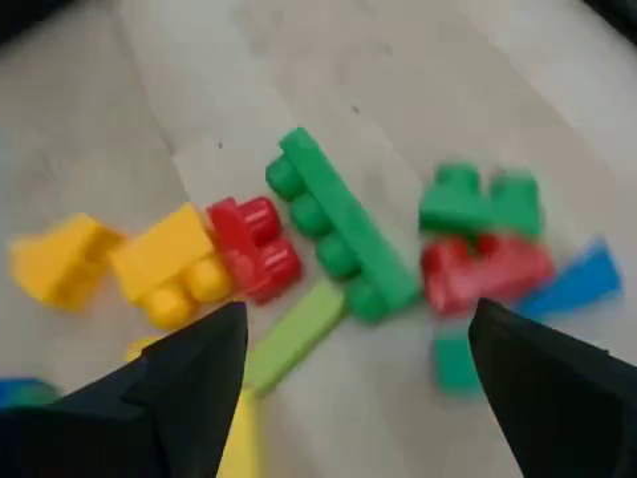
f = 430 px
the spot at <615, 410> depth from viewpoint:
6.1 centimeters.
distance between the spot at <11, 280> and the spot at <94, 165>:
10.9 centimeters.
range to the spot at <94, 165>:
34.2 centimeters.
